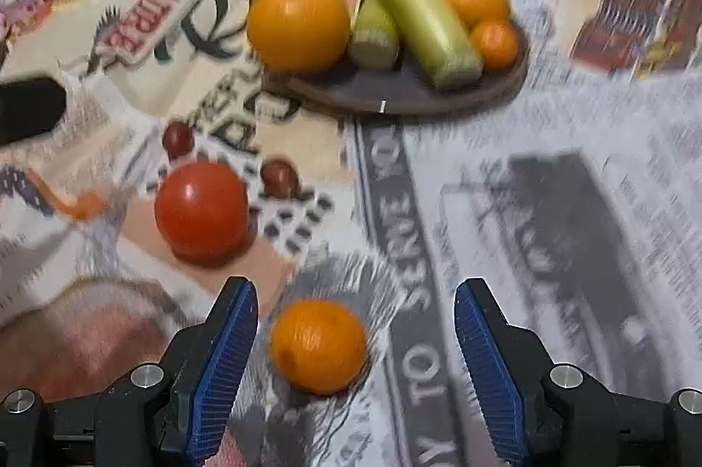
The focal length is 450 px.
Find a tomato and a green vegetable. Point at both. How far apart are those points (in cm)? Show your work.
Tomato: pixel (201, 201), depth ≈ 19.7 cm
Green vegetable: pixel (429, 24), depth ≈ 26.6 cm
Offset across the image ≈ 15.7 cm
Depth offset = 26.6 - 19.7 = 6.9 cm
Distance = sqrt(offset across the image^2 + depth offset^2) = sqrt(15.7^2 + 6.9^2) = 17.1 cm
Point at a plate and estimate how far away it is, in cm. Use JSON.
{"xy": [421, 99], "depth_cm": 27.5}
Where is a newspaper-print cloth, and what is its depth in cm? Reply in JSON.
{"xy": [640, 211], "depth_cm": 21.8}
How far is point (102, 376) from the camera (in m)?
0.16
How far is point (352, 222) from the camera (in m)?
0.22
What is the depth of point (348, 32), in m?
0.27
